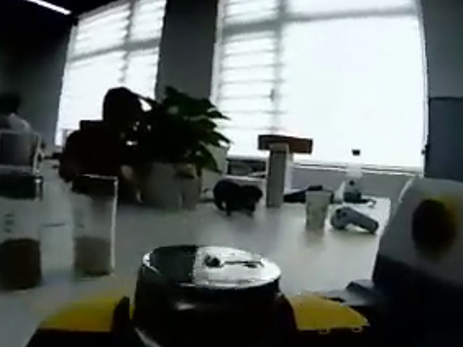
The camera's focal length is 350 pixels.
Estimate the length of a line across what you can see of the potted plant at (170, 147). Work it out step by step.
Actual span ≈ 27.7 cm
Endpoints: (134, 140), (218, 158)
Apparent span = √((218 − 134)² + (158 − 140)²) = 86 px
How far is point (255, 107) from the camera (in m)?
2.724
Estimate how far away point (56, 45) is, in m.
4.391
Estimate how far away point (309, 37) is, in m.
2.508
